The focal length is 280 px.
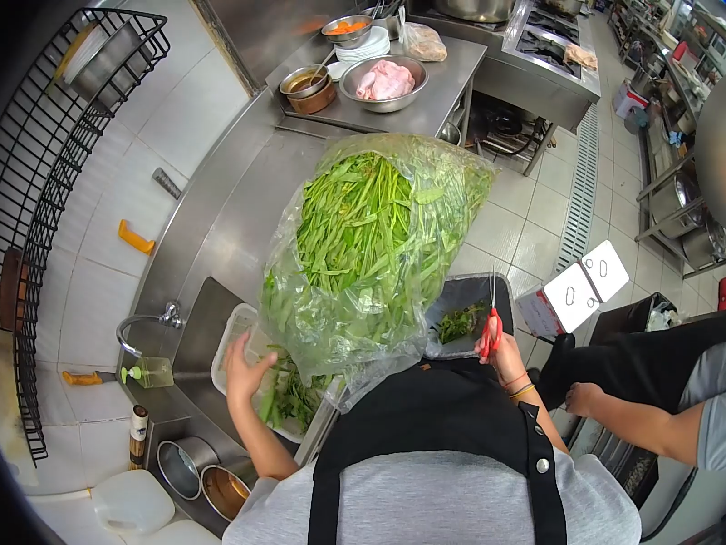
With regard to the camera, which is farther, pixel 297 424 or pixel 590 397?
pixel 297 424

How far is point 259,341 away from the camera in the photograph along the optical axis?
0.88m

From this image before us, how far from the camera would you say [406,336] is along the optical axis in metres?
0.50

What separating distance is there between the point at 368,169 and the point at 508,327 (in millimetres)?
688

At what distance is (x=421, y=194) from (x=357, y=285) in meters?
0.20

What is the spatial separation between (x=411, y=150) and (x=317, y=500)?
1.820ft

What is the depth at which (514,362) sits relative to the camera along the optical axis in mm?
375

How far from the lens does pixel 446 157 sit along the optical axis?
51.1 cm

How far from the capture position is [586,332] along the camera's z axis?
3.718 ft

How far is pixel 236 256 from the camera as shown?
2.295 feet

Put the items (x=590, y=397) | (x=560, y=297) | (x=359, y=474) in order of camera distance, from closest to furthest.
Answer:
(x=359, y=474) → (x=590, y=397) → (x=560, y=297)

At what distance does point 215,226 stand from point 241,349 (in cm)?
46.0

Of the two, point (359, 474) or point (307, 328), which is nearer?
point (359, 474)

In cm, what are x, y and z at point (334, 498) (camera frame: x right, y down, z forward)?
(-3.0, 19.0, 17.8)

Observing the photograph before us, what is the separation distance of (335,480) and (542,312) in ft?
3.88

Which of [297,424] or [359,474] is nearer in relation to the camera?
[359,474]

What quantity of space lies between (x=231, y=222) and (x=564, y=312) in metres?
1.25

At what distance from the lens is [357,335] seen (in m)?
0.52

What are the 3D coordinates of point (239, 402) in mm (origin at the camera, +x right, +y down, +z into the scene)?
(-199, 202, 374)

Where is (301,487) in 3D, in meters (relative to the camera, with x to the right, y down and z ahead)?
(-0.066, 0.210, 0.210)

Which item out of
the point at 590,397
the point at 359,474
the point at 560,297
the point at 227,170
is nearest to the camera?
the point at 359,474

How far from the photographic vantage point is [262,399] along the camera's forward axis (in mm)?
680

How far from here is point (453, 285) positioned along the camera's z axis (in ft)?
2.99
